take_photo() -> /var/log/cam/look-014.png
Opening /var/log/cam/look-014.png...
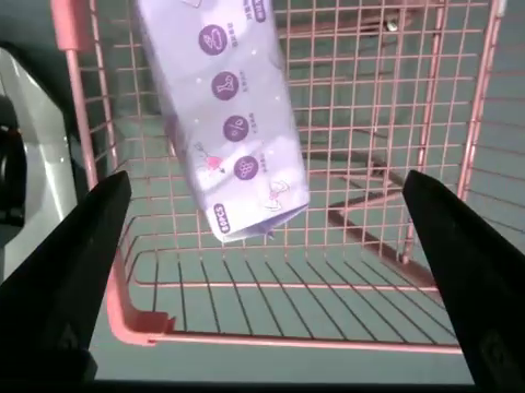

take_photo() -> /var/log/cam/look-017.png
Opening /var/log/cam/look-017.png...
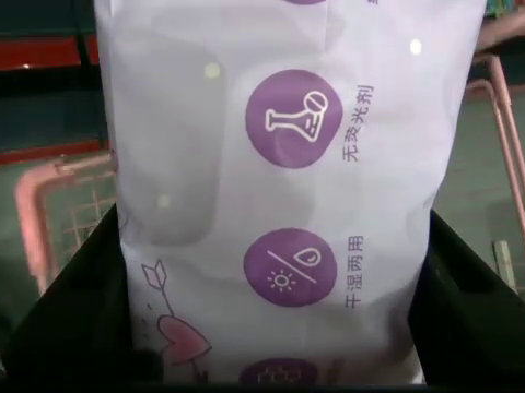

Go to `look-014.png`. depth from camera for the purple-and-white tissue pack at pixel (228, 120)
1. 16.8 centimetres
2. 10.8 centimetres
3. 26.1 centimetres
3
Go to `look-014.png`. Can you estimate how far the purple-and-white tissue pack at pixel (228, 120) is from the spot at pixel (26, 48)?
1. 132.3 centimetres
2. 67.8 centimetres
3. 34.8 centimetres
2
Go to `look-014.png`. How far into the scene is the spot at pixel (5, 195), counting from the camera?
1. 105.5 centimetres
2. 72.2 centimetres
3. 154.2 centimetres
2
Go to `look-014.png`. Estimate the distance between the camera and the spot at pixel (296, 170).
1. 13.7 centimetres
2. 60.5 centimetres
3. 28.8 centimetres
3
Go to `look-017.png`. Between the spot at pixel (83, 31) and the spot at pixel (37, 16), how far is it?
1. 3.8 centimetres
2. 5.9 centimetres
2
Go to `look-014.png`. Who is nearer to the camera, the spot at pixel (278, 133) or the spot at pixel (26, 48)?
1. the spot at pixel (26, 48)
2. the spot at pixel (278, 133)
2
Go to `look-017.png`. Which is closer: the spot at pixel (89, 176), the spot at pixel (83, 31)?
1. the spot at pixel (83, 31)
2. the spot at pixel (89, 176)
2
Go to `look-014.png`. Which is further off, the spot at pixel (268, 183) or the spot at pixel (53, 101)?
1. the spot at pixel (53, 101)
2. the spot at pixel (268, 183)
1
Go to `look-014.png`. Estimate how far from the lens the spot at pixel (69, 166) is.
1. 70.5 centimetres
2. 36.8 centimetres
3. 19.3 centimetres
1
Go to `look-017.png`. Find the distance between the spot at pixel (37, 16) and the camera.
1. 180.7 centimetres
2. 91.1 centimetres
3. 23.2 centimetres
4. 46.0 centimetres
4
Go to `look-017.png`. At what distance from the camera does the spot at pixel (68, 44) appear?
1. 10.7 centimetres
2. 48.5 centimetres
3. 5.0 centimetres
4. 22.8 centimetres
2
